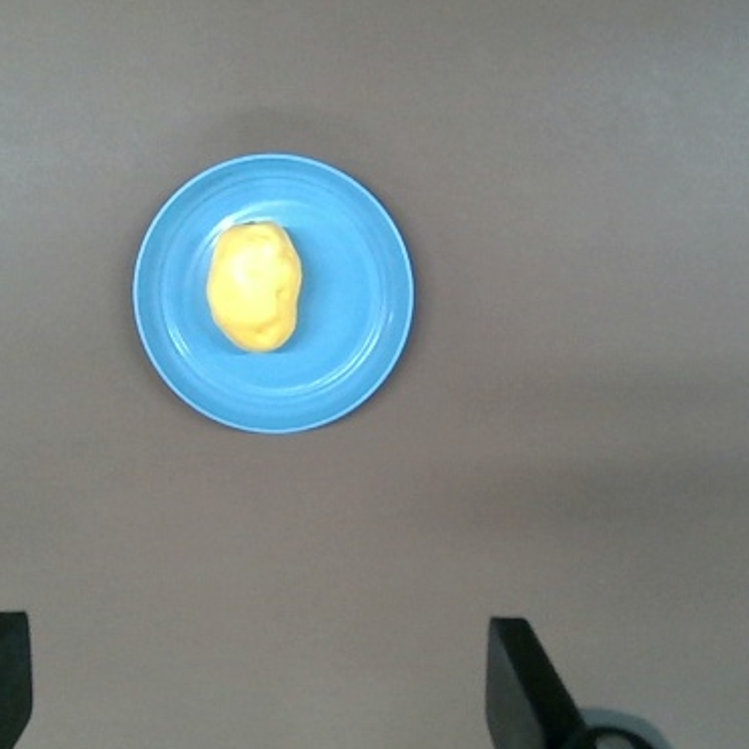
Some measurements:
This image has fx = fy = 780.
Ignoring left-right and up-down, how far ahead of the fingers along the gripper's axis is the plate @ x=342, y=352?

Estimated 0.417 metres.

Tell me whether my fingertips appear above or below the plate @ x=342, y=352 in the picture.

The fingertips appear below the plate @ x=342, y=352 in the picture.

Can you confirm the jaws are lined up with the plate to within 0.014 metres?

No.

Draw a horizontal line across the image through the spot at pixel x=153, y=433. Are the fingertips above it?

No.

